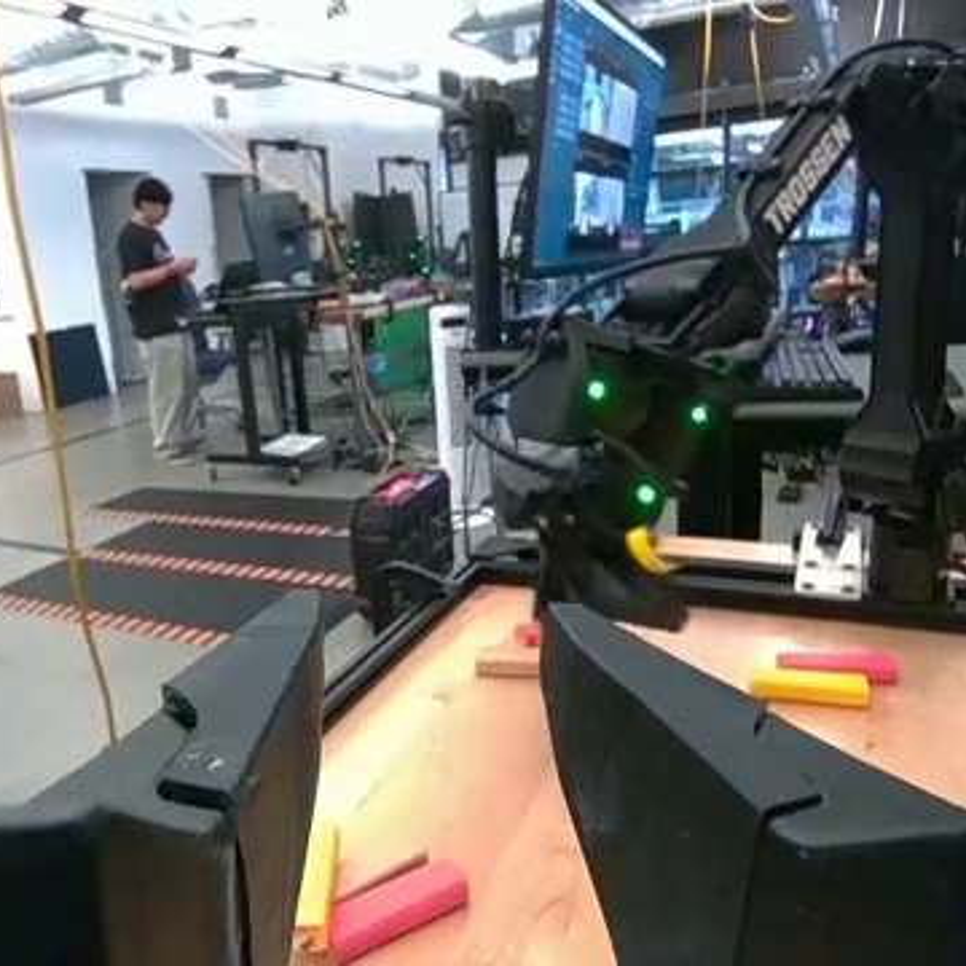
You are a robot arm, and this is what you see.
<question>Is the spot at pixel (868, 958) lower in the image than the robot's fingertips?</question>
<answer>Yes.</answer>
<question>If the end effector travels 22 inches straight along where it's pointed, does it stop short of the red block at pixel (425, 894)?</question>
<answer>No.</answer>
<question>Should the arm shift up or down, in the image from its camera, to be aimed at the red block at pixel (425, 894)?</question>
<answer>down</answer>
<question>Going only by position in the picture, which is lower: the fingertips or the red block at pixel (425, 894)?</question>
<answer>The red block at pixel (425, 894).</answer>
